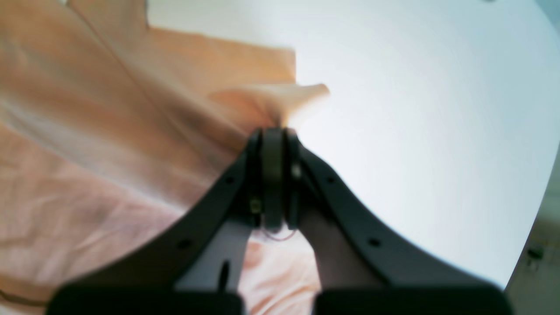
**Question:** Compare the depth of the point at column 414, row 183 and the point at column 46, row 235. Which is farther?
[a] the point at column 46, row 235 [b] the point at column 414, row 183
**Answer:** b

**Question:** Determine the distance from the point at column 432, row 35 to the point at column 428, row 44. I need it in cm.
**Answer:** 1.2 centimeters

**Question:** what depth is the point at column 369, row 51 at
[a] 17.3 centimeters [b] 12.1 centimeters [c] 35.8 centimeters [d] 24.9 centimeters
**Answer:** d

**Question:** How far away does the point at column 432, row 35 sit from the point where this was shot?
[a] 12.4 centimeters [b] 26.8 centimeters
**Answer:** b

